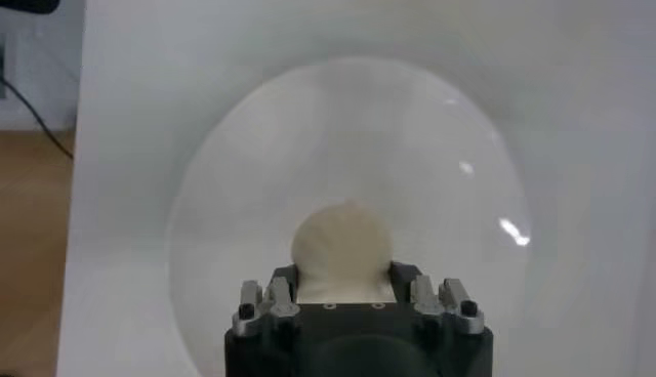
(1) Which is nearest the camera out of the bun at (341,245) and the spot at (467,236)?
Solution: the bun at (341,245)
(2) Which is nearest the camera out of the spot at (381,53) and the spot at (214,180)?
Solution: the spot at (214,180)
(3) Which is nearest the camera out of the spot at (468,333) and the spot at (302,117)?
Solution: the spot at (468,333)
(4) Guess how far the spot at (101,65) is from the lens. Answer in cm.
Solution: ~24.3 centimeters
